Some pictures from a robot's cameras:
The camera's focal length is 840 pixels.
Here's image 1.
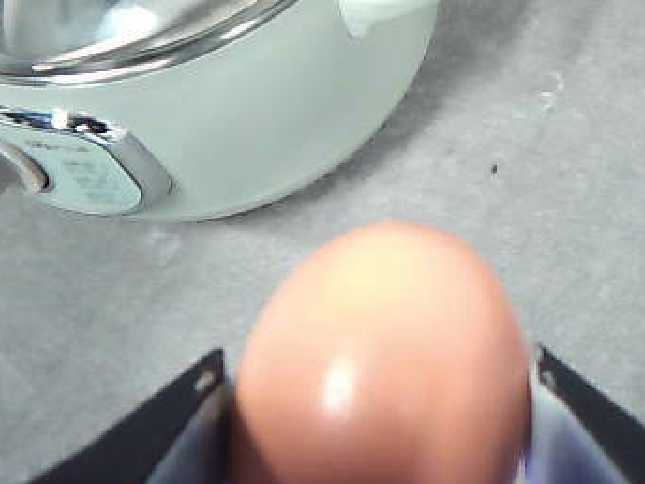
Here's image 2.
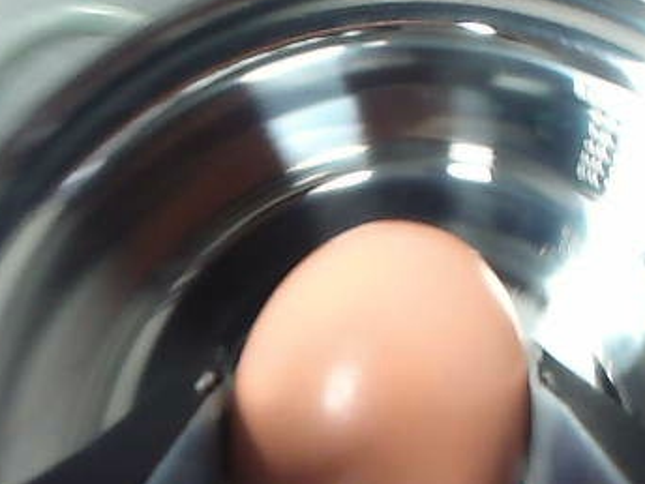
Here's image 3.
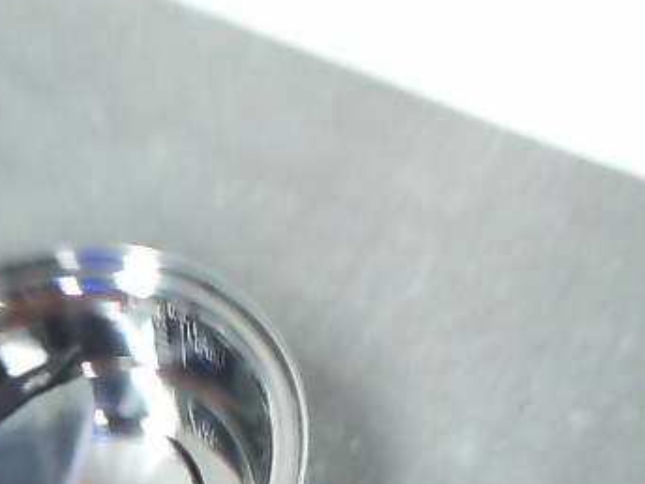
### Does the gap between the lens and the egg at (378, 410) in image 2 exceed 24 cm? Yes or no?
No.

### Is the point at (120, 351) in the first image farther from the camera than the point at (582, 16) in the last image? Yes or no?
No.

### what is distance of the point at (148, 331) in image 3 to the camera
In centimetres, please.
46.6 cm.

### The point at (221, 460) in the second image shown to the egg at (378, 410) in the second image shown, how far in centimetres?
2.7 cm.

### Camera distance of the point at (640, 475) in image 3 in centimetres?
56.3 cm.

